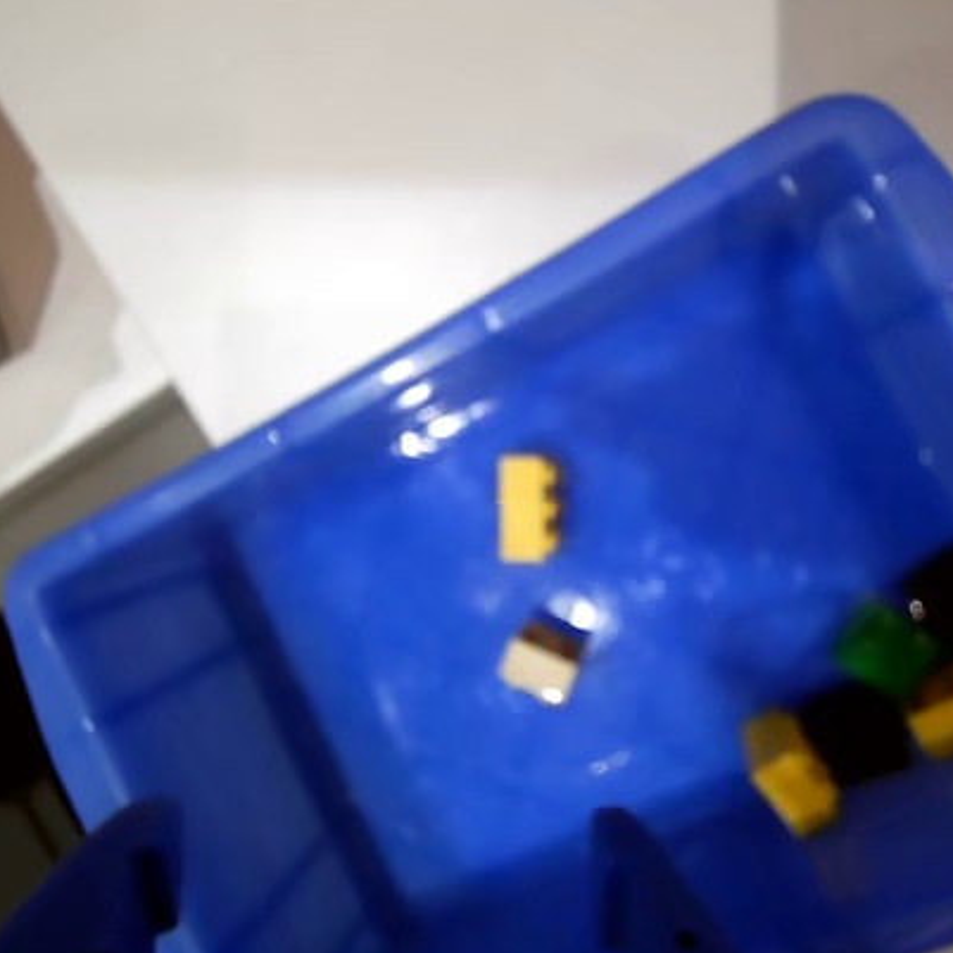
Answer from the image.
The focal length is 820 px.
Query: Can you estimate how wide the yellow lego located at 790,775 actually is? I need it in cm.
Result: 1.6 cm wide.
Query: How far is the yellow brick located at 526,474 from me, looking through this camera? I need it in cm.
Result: Roughly 22.6 cm from the viewpoint.
